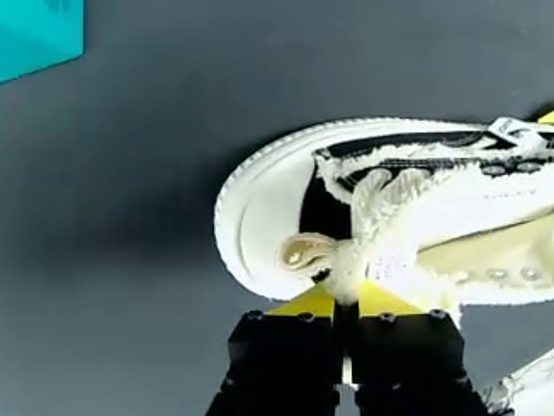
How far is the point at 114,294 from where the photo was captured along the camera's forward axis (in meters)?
0.24

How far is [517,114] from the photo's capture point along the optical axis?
0.22 m

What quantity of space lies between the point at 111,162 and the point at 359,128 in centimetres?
16.2

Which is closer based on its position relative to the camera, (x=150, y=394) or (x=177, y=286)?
(x=177, y=286)

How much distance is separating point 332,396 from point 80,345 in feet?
0.86

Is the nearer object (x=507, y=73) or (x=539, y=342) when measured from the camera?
(x=507, y=73)

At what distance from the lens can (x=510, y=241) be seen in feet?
0.57

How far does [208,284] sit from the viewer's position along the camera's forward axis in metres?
0.24

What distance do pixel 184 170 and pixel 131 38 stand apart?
0.10m

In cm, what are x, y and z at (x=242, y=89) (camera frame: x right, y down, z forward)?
(-2.3, -7.2, 21.4)

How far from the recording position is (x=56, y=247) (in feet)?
0.77

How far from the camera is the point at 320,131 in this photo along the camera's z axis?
0.21 m

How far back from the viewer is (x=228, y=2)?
20.2 cm

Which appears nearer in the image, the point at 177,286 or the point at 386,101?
the point at 386,101

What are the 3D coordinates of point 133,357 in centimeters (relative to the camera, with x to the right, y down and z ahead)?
(-11.7, 12.0, 25.2)

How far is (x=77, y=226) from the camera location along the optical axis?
23.1 centimetres

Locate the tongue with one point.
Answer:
(396,214)

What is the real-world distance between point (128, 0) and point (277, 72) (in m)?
0.12
